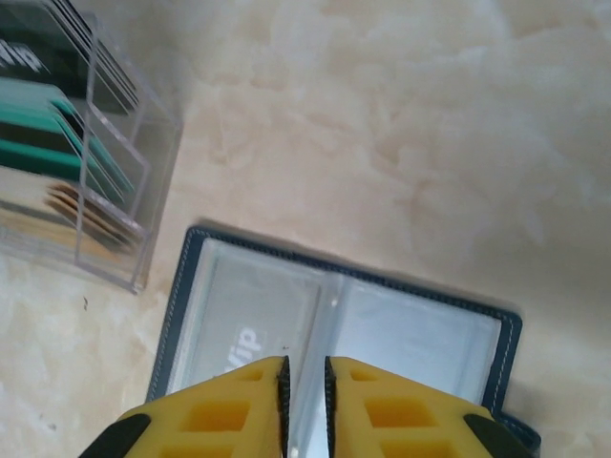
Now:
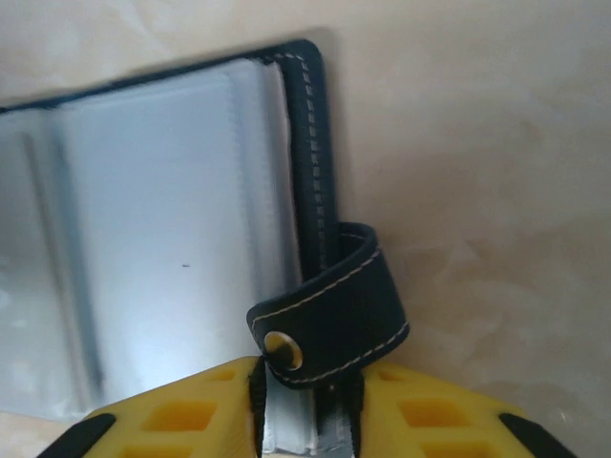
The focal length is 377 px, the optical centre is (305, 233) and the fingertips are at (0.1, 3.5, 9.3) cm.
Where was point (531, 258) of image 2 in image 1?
out of view
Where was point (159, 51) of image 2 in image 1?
[419, 270]
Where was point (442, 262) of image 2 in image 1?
[570, 442]
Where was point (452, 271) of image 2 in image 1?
[573, 448]
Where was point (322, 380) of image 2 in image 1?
out of view
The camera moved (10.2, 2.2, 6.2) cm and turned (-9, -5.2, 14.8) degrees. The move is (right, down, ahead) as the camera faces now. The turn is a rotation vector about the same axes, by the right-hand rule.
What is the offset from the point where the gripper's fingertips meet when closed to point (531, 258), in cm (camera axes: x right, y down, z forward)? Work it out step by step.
Match in image 1: out of view, so can't triangulate
Depth by eye ≈ 7.8 cm
Right of the camera = (x − centre x) × depth ÷ focal length = (531 − 305) × 7.8 ÷ 377 = 4.7 cm
Down from the camera = (y − centre y) × depth ÷ focal length = (258 − 233) × 7.8 ÷ 377 = 0.5 cm
From the fingertips = (right, down, depth) − fingertips = (4.7, 0.5, 7.8) − (0.1, 3.5, 9.3) = (4.6, -3.0, -1.5) cm
Between the fingers? no
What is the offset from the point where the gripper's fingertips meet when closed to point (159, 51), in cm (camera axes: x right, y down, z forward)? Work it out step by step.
Match in image 1: (419, 270)
Lens distortion: small
With the camera's turn undone = (419, 270) rotated by (9, 5.2, -14.8) degrees = (456, 176)
Parallax in x = 456 − 159 = 297 px
Pixels from centre = 456 − 305 = 151 px
Depth = (focal length × move right − pixels from centre × move ahead) ÷ parallax = (377 × 10.2 − 151 × 6.2) ÷ 297 = (3845.4 − 936.2) ÷ 297 = 2909.2 ÷ 297 = 9.8 cm
Right of the camera = (x − centre x) × depth ÷ focal length = (159 − 305) × 9.8 ÷ 377 = -3.8 cm
Down from the camera = (y − centre y) × depth ÷ focal length = (51 − 233) × 9.8 ÷ 377 = -4.7 cm
From the fingertips = (right, down, depth) − fingertips = (-3.8, -4.7, 9.8) − (0.1, 3.5, 9.3) = (-3.9, -8.2, 0.5) cm
Between the fingers? no
